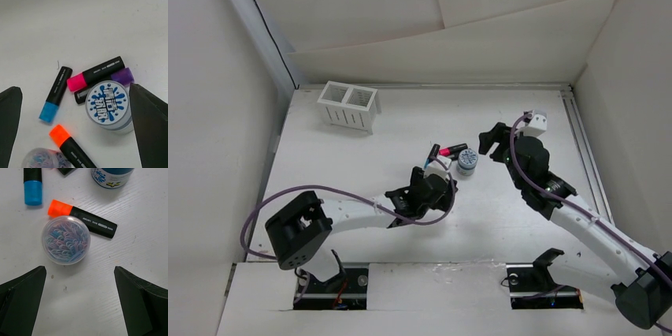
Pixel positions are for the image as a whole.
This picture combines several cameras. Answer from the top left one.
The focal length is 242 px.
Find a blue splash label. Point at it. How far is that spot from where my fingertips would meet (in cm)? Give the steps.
Where the fingertips would meet: pixel (75, 90), depth: about 14.9 cm
Blue splash label: pixel (108, 104), depth: about 32.4 cm
Ahead = object depth - fingertip depth = 32.4 - 14.9 = 17.5 cm
Right of the fingertips: about 3.8 cm
Down from the fingertips: about 4.1 cm
Total distance = sqrt(ahead^2 + right^2 + down^2) = sqrt(17.5^2 + 3.8^2 + 4.1^2) = 18.4 cm
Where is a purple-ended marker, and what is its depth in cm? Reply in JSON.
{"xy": [122, 76], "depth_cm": 38.9}
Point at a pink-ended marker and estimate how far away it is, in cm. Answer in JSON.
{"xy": [94, 73], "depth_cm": 41.4}
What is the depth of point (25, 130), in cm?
44.1
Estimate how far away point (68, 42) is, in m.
0.485
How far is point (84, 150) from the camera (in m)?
0.382
